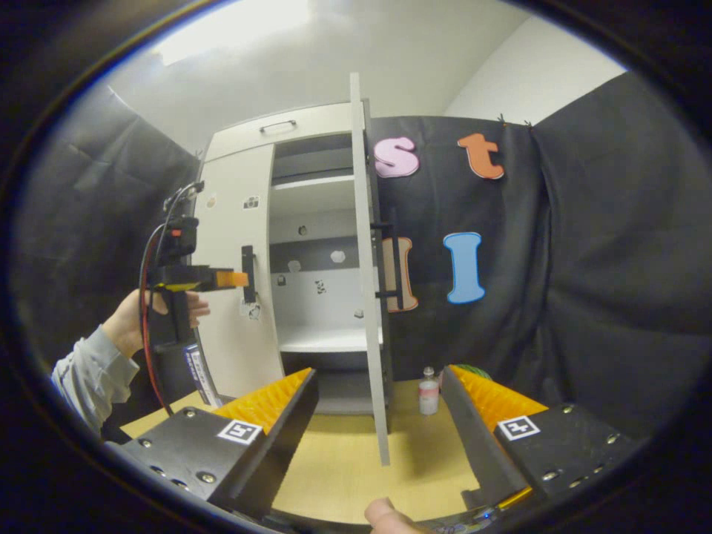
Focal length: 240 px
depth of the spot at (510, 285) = 77.7 cm
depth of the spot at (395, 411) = 70.6 cm
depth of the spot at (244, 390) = 53.1 cm
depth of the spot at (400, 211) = 87.8 cm
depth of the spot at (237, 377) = 53.0 cm
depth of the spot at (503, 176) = 78.9 cm
